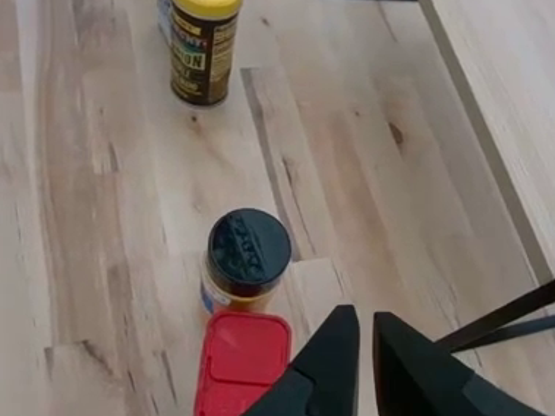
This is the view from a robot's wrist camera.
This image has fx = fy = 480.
If objects were handed over in order from the top of the image to the bottom, which of the yellow-lidded jar near 207,41 or the dark-lidded orange jar near 249,252 would be handed over last? The dark-lidded orange jar
If the photo is cropped starting at the upper edge, would the dark-lidded orange jar near 249,252 be removed before the yellow-lidded jar near 207,41? No
